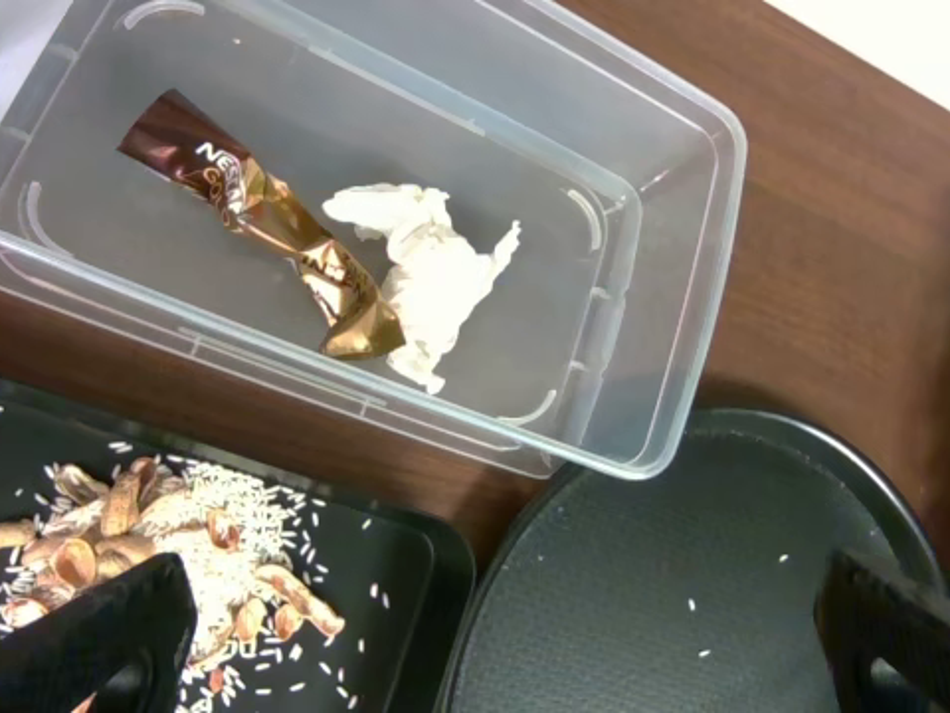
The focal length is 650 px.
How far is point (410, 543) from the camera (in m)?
0.328
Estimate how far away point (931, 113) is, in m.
0.524
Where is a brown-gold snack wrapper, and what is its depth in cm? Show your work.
Location: (177, 141)
Endpoints: (146, 110), (387, 351)
Apparent size = √((387 − 146)² + (351 − 110)²) = 341 px
Actual size ≈ 14.5 cm
Depth = focal length × actual size ÷ apparent size = 650 × 14.5 ÷ 341 = 27.6 cm
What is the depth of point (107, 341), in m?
0.296
